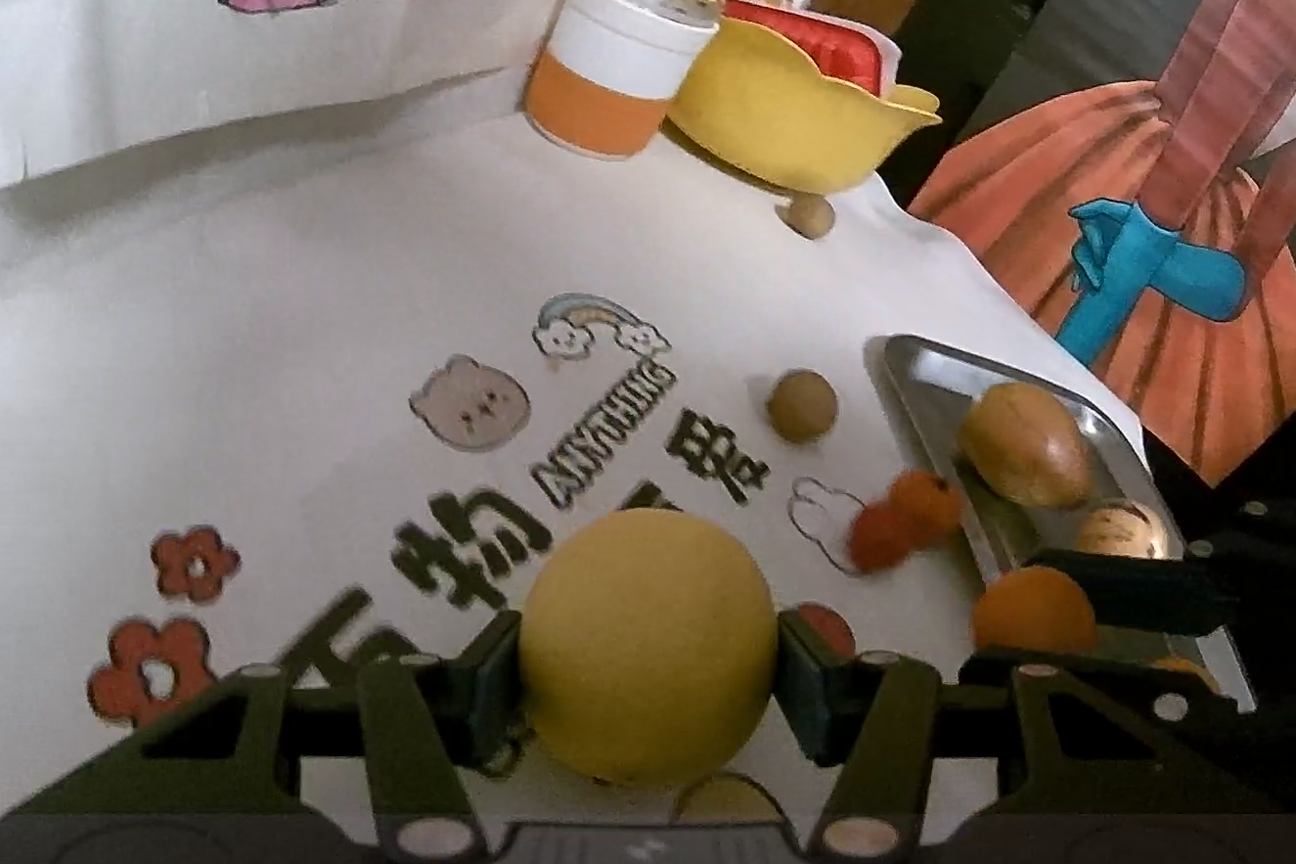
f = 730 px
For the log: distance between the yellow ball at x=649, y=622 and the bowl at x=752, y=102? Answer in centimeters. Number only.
35.9
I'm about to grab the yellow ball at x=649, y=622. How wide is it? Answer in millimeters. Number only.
46
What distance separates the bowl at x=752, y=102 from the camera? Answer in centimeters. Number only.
38.7
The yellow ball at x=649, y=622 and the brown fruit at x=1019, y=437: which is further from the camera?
brown fruit
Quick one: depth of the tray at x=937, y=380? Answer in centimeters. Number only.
36.1
